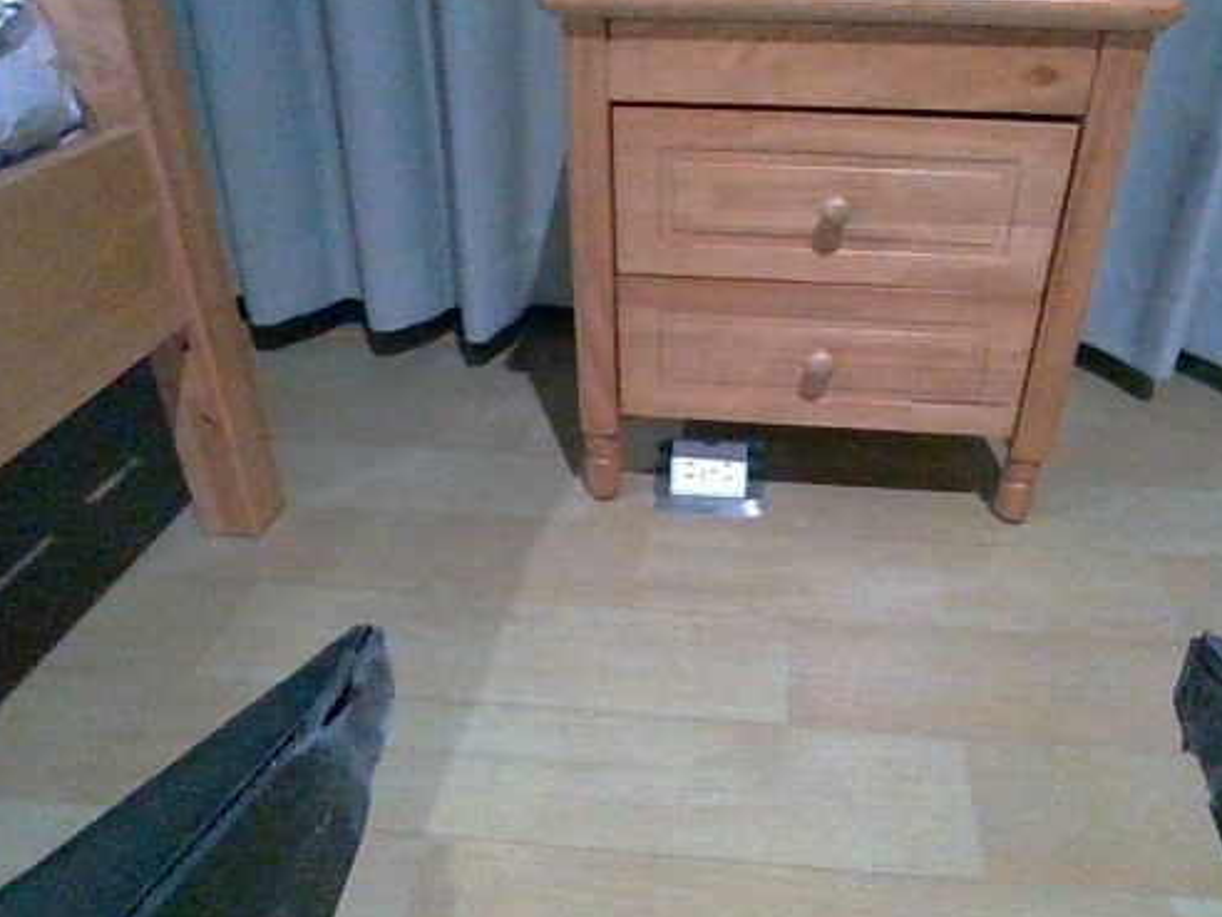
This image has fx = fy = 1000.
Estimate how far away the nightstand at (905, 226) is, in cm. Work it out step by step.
Real span ≈ 43.7 cm
Opposite edges: (573, 208), (1101, 238)
Apparent span = √((1101 − 573)² + (238 − 208)²) = 529 px
Distance from the camera = focal length × real span / apparent span = 1000 × 43.7 / 529 = 82.6 cm
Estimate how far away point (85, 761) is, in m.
0.725
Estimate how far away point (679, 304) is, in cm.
88.2
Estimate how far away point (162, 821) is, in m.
0.071
